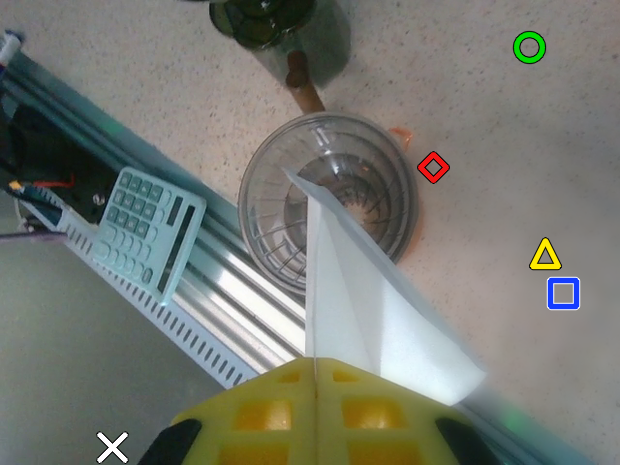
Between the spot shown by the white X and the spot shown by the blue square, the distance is 53 cm.
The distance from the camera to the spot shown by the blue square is 32 cm.
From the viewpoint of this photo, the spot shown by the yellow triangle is 32 cm away.
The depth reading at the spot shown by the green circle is 33 cm.
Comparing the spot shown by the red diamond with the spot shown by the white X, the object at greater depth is the spot shown by the white X.
